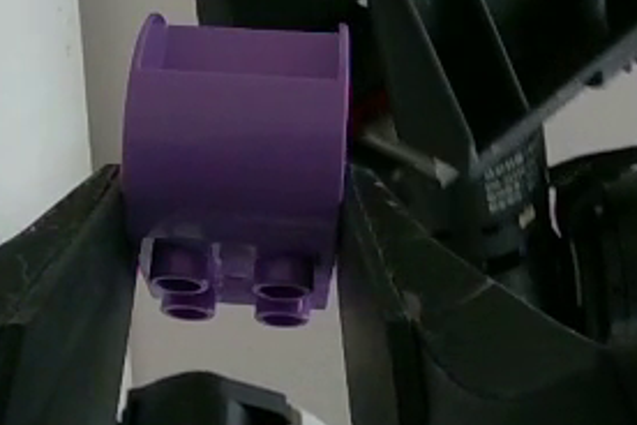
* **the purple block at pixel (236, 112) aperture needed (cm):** 3.2
